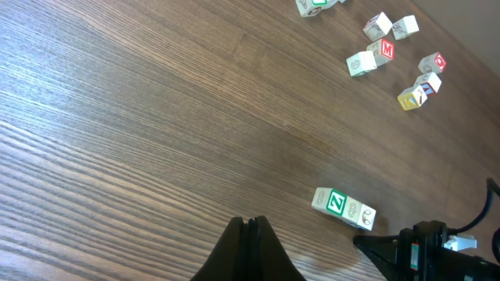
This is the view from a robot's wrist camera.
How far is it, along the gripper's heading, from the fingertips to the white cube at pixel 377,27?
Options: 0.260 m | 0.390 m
0.390 m
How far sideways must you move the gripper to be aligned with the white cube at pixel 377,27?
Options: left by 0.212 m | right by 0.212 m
right by 0.212 m
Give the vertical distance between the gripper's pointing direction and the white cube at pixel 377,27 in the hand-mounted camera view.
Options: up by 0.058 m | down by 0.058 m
up by 0.058 m
